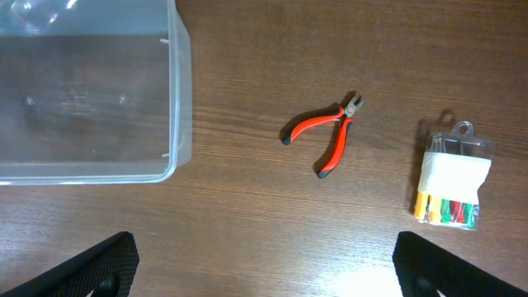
Along where the gripper points, the separation between its tips and the container near 96,93 is 263 millimeters.
Relative to my fingers, the container near 96,93 is on my left.
